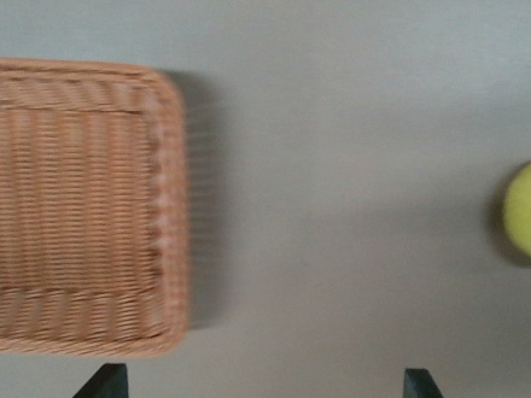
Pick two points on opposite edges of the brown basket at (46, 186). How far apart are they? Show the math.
Actual size ≈ 24.2 cm
Opposite edges: (47, 62), (47, 351)
Size in the image = 351 − 62 = 289 px
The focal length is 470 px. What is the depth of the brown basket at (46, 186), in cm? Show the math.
Distance = focal length × actual size ÷ size in the image = 470 × 24.2 ÷ 289 = 39.4 cm
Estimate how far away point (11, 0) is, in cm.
38.9
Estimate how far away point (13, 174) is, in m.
0.421
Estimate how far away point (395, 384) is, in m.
0.488
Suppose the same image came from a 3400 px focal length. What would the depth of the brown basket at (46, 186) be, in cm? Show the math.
Distance = focal length × actual size ÷ size in the image = 3400 × 24.2 ÷ 289 = 284.7 cm
